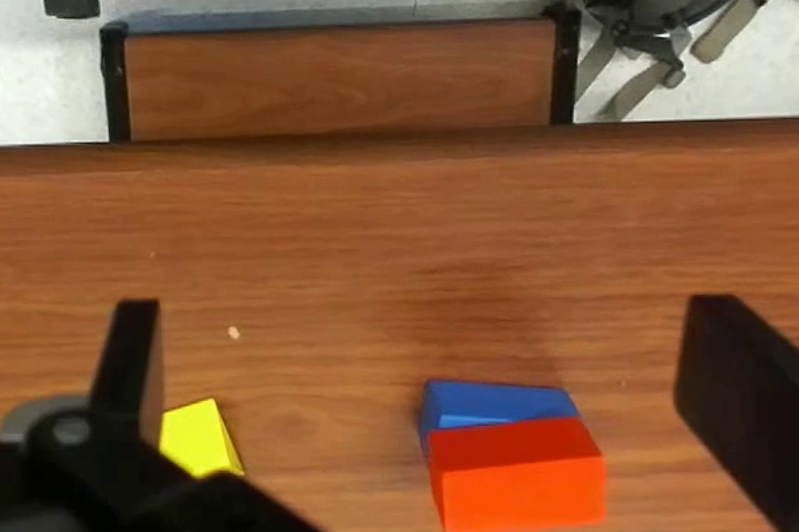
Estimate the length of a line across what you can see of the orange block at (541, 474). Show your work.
Physical size ≈ 6.5 cm
Edges: (432, 486), (604, 468)
Size in pixels = √((604 − 432)² + (486 − 468)²) = 173 px
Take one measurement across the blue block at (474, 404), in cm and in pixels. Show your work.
Physical size ≈ 5.7 cm
Edges: (420, 418), (548, 387)
Size in pixels = √((548 − 420)² + (418 − 387)²) = 132 px
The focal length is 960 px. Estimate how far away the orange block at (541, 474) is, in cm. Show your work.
Depth = focal length × physical size / size in pixels = 960 × 6.5 / 173 = 36.1 cm
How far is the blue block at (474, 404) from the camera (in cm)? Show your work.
Depth = focal length × physical size / size in pixels = 960 × 5.7 / 132 = 41.5 cm
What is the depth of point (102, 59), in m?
1.102
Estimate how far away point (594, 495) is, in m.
0.369
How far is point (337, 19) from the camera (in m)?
1.102
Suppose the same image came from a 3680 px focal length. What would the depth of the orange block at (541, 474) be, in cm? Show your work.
Depth = focal length × physical size / size in pixels = 3680 × 6.5 / 173 = 138.3 cm
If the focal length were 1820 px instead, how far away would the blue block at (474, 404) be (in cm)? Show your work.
Depth = focal length × physical size / size in pixels = 1820 × 5.7 / 132 = 78.6 cm
